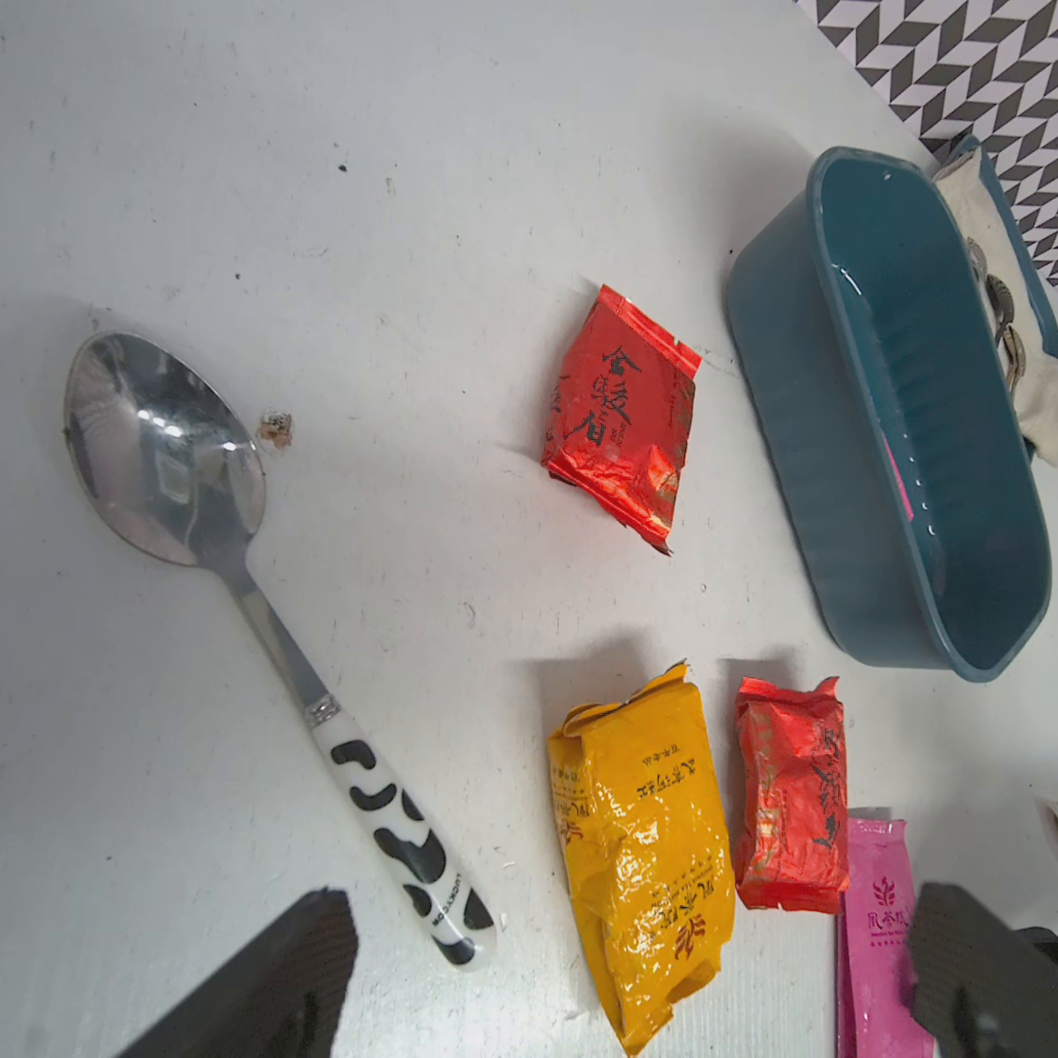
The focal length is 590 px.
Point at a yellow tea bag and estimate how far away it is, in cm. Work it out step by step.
Location: (637, 806)
Edge pixels: (617, 704), (676, 999)
Span in the image = sqrt((676 - 617)^2 + (999 - 704)^2) = 301 px
True span: about 9.9 cm
Depth = focal length * true span / span in the image = 590 * 9.9 / 301 = 19.4 cm
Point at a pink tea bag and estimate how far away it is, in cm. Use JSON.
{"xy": [884, 868], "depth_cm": 30.8}
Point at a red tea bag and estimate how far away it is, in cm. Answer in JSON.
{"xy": [614, 450], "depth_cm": 21.9}
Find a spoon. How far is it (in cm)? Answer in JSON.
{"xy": [161, 446], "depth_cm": 13.8}
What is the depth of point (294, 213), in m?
0.185
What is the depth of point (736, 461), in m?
0.299
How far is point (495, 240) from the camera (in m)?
0.231
